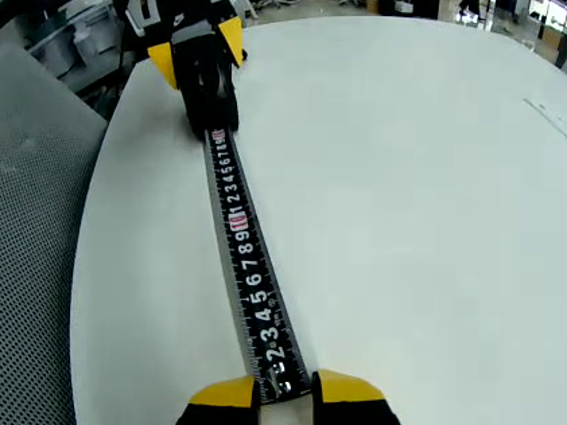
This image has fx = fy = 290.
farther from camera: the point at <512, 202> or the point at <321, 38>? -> the point at <321, 38>
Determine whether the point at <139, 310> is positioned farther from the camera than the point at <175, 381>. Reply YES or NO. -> YES
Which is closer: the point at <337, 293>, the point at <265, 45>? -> the point at <337, 293>
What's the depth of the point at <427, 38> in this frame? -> 44.8 cm
